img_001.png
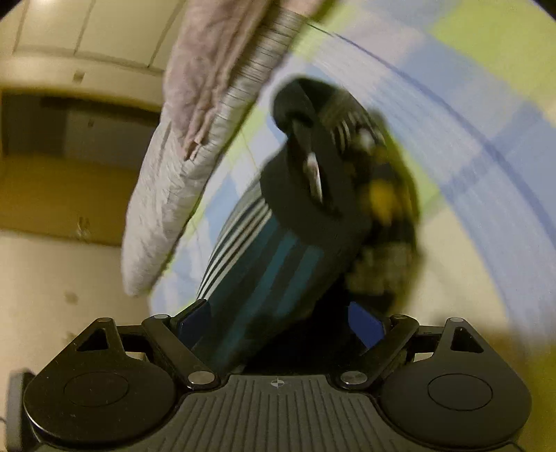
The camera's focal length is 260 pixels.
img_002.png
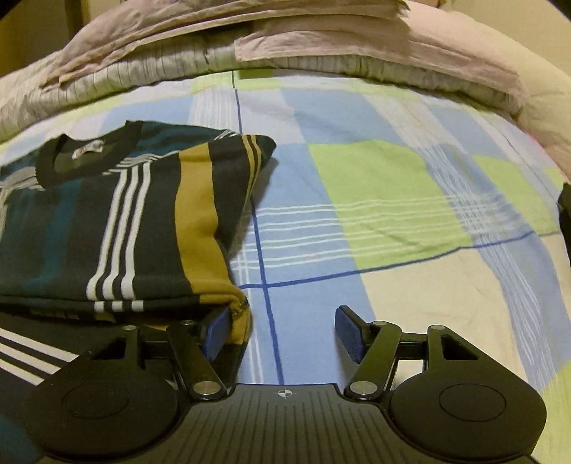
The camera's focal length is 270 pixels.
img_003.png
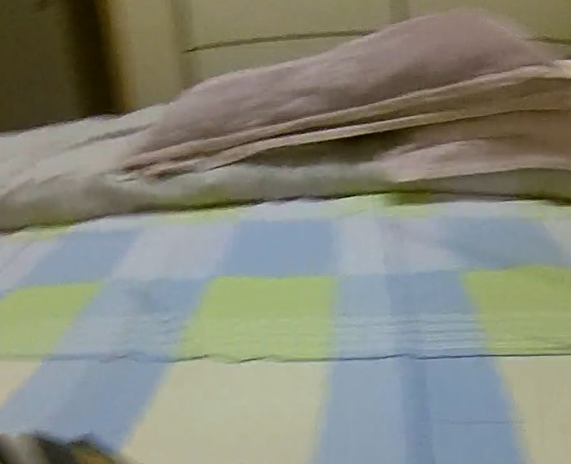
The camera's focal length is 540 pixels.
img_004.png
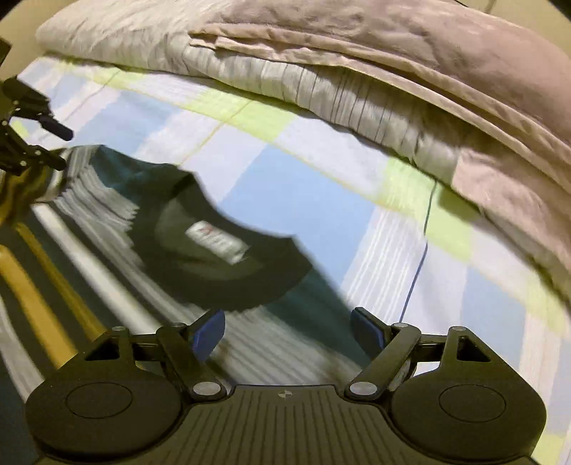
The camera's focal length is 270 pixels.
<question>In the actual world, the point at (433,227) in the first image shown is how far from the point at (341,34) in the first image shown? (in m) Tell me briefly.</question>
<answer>0.282 m</answer>
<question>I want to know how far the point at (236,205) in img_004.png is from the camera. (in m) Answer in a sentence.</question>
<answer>The camera is 0.245 m from the point at (236,205) in img_004.png.</answer>
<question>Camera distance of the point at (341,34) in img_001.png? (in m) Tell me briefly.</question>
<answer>About 0.258 m.</answer>
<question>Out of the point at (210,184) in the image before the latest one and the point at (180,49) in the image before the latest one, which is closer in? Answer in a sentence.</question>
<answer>I'd say the point at (210,184) in the image before the latest one.</answer>
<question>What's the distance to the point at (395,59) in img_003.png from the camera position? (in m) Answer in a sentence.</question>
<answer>I'd estimate 0.771 m.</answer>
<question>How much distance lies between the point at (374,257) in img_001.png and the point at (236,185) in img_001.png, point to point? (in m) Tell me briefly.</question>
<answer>About 0.312 m.</answer>
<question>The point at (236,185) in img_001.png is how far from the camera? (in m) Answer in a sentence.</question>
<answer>The camera is 0.428 m from the point at (236,185) in img_001.png.</answer>
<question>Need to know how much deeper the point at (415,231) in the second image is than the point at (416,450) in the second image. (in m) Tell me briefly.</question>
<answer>0.193 m.</answer>
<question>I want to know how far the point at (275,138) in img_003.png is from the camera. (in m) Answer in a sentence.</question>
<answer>The point at (275,138) in img_003.png sits about 0.816 m away.</answer>
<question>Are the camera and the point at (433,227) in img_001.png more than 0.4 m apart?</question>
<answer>No</answer>
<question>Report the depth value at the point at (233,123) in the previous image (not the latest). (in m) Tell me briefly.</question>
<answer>Depth: 0.854 m.</answer>
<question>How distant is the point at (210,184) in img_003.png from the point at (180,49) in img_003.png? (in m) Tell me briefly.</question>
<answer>Best guess: 1.548 m.</answer>
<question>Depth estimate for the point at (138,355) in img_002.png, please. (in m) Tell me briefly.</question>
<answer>0.069 m or so.</answer>
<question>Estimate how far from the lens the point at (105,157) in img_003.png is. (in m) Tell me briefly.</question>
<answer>Maybe 0.881 m.</answer>
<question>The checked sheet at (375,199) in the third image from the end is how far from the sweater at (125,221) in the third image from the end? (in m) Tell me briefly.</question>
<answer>Somewhere around 0.224 m.</answer>
